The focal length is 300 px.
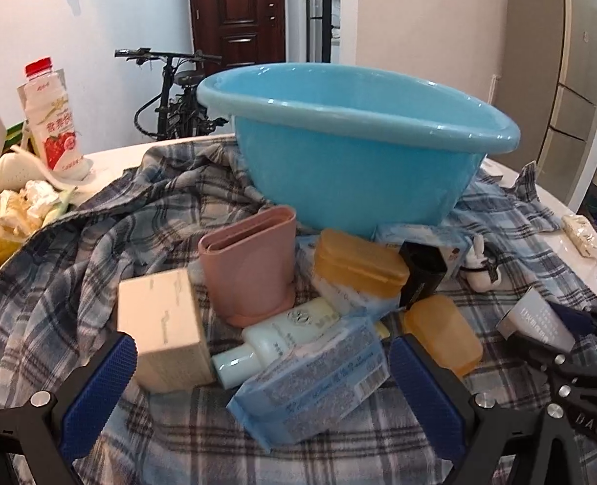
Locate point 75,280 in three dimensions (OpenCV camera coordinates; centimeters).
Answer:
(-15.5, 2.7, 16.7)

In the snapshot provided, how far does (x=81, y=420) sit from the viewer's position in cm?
5.5

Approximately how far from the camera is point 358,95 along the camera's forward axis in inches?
14.50

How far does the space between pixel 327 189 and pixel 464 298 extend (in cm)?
14.3

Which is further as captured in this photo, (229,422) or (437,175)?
(437,175)

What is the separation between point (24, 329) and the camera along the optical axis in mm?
132

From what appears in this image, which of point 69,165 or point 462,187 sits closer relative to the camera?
point 462,187

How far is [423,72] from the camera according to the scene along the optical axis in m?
1.316

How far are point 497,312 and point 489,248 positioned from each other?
6.3 centimetres

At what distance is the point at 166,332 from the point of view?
127mm

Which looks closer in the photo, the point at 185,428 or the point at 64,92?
the point at 185,428

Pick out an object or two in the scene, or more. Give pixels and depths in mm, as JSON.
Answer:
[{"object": "pink holder", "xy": [248, 264], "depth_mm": 167}, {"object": "cream carton", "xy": [165, 327], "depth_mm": 129}, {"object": "strawberry milk bottle", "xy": [50, 117], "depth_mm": 257}, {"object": "blue wipes packet", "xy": [311, 386], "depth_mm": 132}, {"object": "parked bicycle", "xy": [165, 102], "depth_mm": 1113}]

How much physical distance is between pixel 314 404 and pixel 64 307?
0.561 feet

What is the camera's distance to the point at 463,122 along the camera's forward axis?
284mm

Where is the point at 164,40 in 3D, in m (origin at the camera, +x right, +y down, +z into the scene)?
(-1.069, -1.732, 1.938)

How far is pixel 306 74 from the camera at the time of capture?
35.2 centimetres

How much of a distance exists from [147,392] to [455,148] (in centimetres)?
22.0

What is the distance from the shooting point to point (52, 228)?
185 mm
